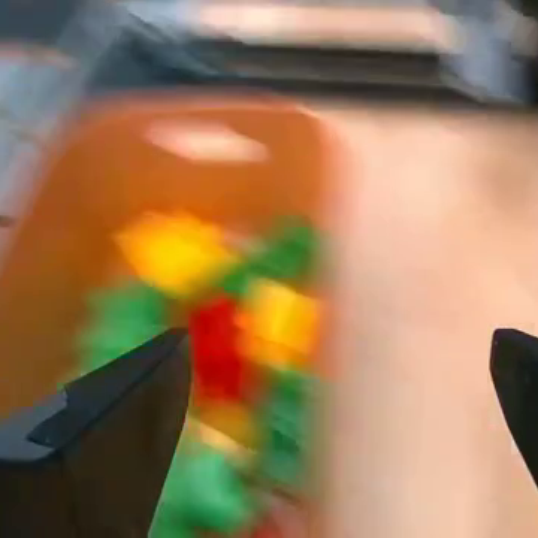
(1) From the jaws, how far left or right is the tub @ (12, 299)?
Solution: About 16.7 cm left, I think.
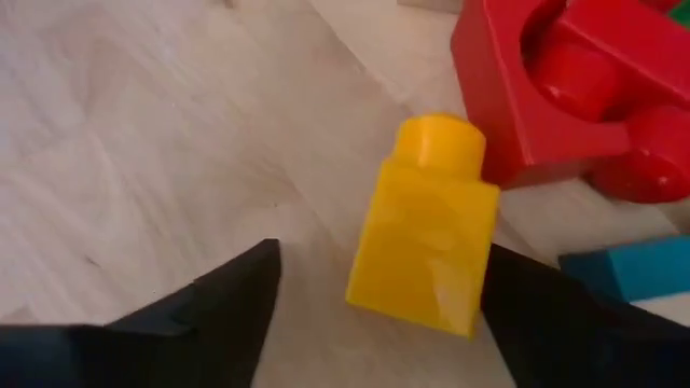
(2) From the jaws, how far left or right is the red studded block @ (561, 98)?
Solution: About 4.7 cm right, I think.
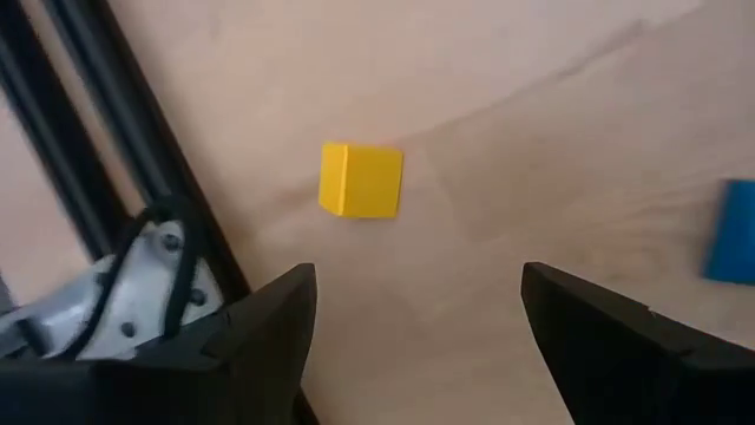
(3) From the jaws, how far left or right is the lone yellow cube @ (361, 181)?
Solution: About 1.9 cm left, I think.
